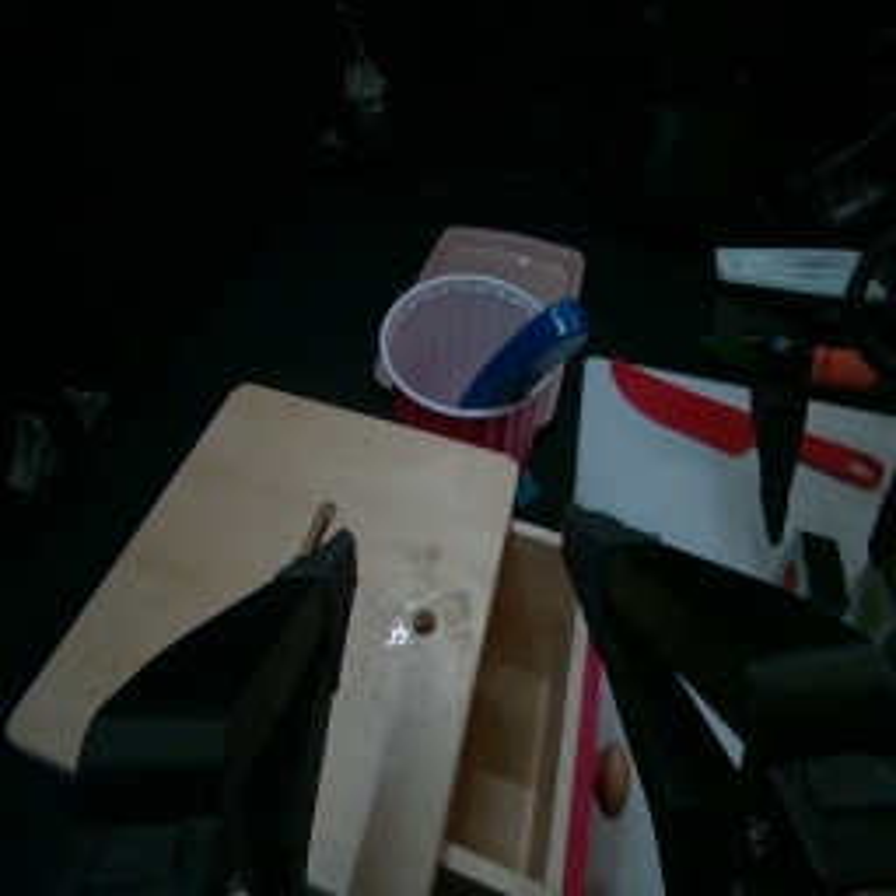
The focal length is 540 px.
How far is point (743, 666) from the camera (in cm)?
7.4
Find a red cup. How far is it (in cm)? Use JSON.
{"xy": [467, 351], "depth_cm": 31.3}
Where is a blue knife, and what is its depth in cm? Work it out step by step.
Location: (533, 341)
Edges: (478, 410), (579, 309)
Span in pixels = √((579 − 478)² + (410 − 309)²) = 143 px
Actual span ≈ 5.7 cm
Distance = focal length × actual span ÷ span in pixels = 540 × 5.7 ÷ 143 = 21.5 cm
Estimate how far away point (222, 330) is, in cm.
43.2
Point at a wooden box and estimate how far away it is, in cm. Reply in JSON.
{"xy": [379, 561], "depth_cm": 19.2}
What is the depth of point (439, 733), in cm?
15.8
